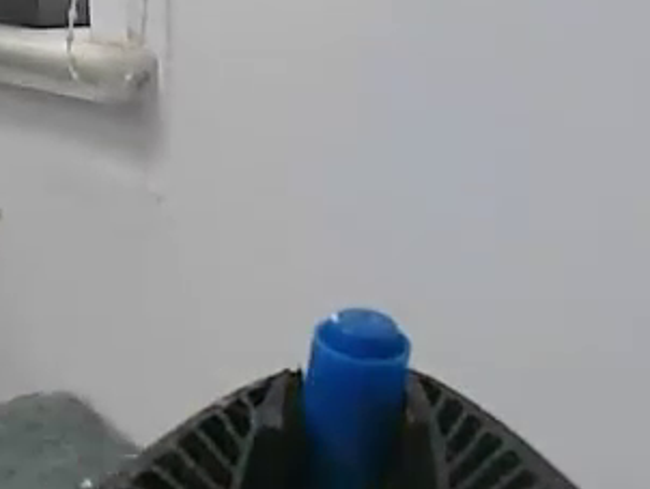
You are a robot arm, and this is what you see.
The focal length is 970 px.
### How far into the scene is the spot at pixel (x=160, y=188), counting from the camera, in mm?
~623 mm

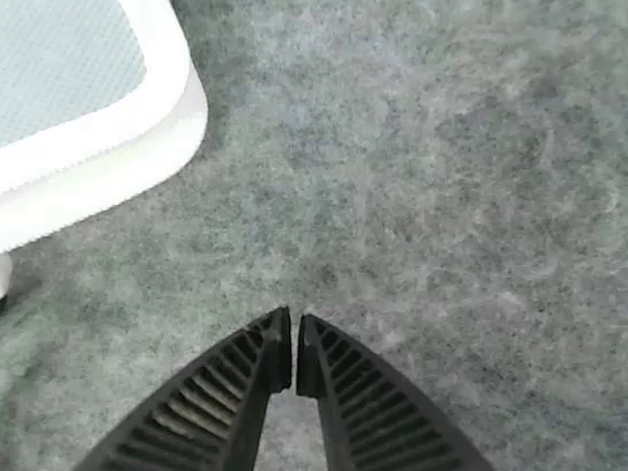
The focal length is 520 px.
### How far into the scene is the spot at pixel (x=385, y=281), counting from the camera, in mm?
~141 mm

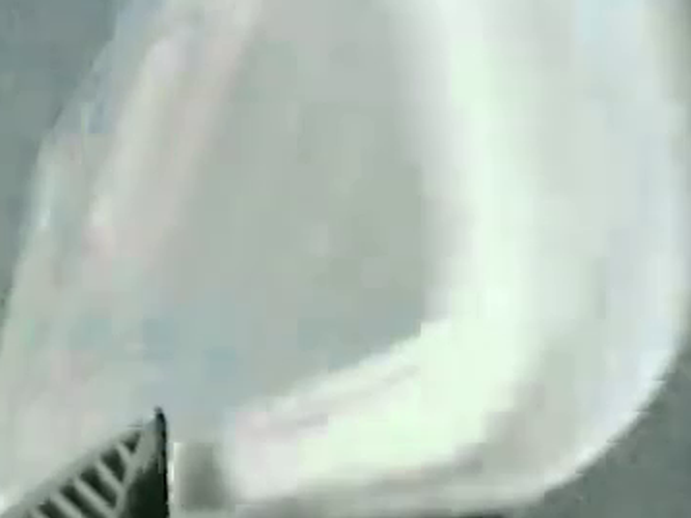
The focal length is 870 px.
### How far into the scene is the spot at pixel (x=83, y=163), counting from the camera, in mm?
~252 mm

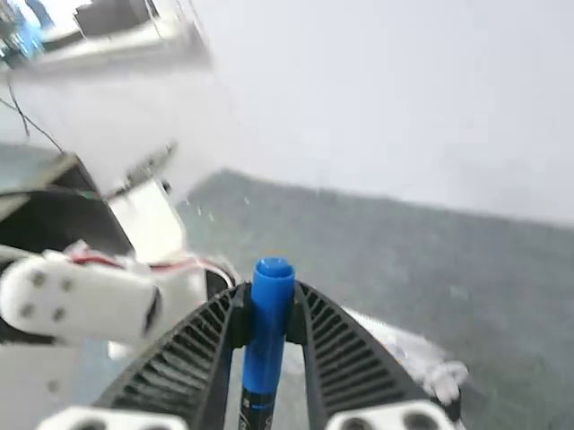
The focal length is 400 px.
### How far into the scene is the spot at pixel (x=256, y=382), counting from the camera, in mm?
~130 mm

